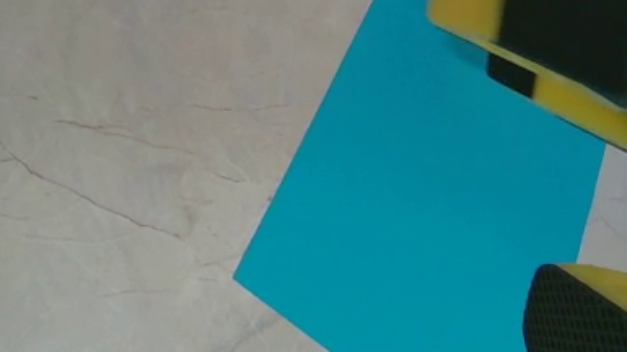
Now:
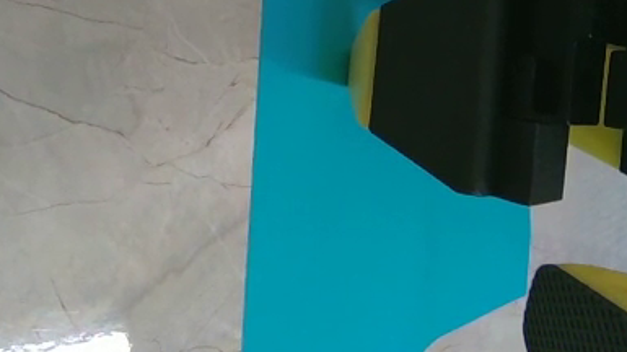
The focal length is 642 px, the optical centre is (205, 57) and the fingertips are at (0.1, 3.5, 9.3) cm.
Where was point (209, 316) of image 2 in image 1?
out of view
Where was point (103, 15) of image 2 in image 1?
[166, 142]
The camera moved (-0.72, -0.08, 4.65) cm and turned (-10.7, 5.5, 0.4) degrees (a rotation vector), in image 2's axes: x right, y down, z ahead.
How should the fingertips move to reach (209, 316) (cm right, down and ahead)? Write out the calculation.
Same point in image 1: out of view, so can't triangulate
Estimated depth: about 18.1 cm
Right of the camera = (x - centre x) * depth / focal length = (209 - 205) * 18.1 / 642 = 0.1 cm
Down from the camera = (y - centre y) * depth / focal length = (316 - 57) * 18.1 / 642 = 7.3 cm
Offset = (right, down, depth) - fingertips = (0.1, 7.3, 18.1) - (0.1, 3.5, 9.3) = (0.0, 3.8, 8.8) cm
Between the fingers? no
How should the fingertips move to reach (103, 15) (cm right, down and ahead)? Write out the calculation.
Same point in image 1: (166, 142)
Lens distortion: small
With the camera's turn undone = (166, 142) rotated by (10.7, -5.5, -0.4) degrees = (104, 22)
Disparity in y = 22 - 15 = 7 px, too small to triangulate
Estimated depth: about 15.5 cm
Right of the camera = (x - centre x) * depth / focal length = (103 - 205) * 15.5 / 642 = -2.5 cm
Down from the camera = (y - centre y) * depth / focal length = (15 - 57) * 15.5 / 642 = -1.0 cm
Offset = (right, down, depth) - fingertips = (-2.5, -1.0, 15.5) - (0.1, 3.5, 9.3) = (-2.6, -4.5, 6.2) cm
Between the fingers? no
